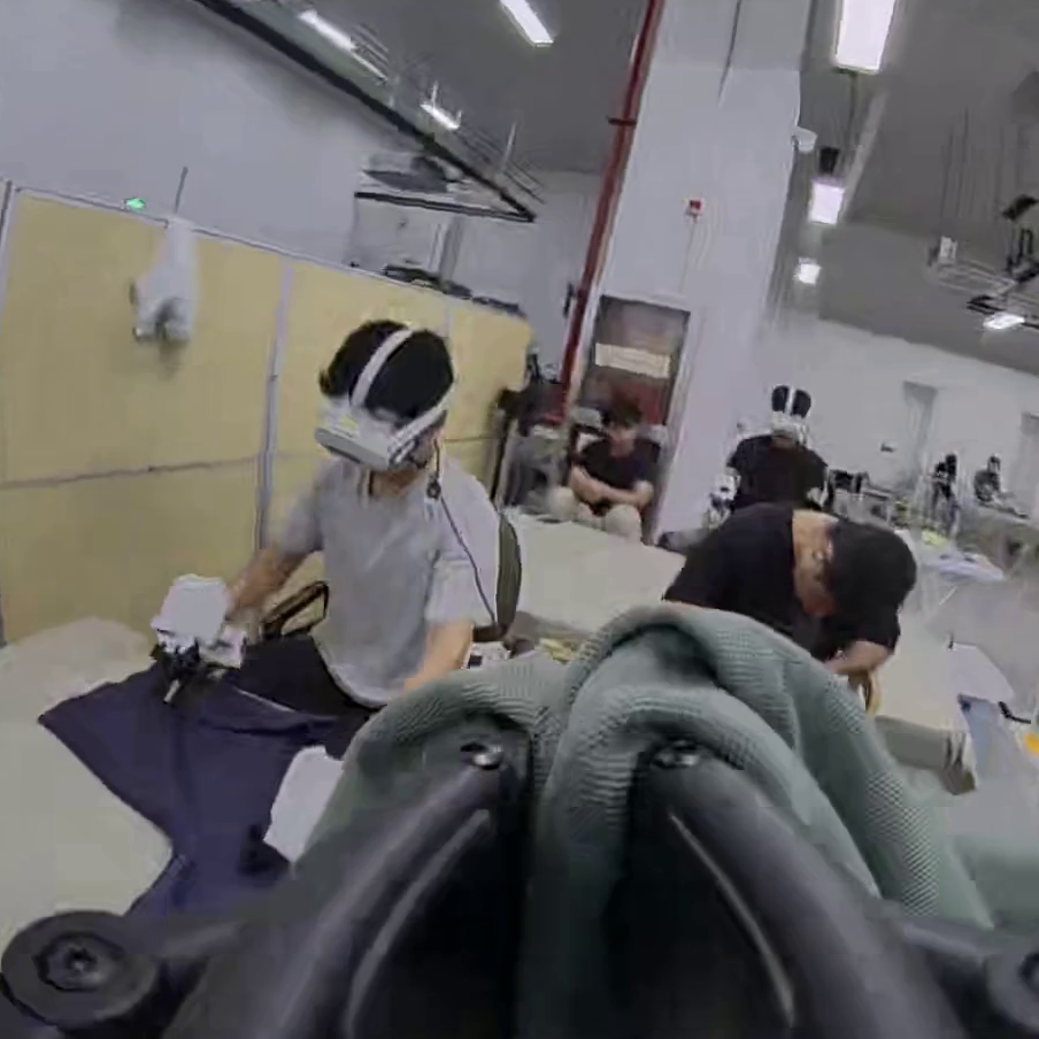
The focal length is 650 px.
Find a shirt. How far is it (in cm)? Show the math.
Location: (406, 570)
Opposite edges: (330, 593), (497, 520)
Apparent size = sqrt((497 - 330)^2 + (593 - 520)^2) = 182 px
Physical size: about 39.0 cm
Distance = focal length * physical size / apparent size = 650 * 39.0 / 182 = 139.3 cm
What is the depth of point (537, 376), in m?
3.650
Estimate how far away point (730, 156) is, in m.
3.854
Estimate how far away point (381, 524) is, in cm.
127.8
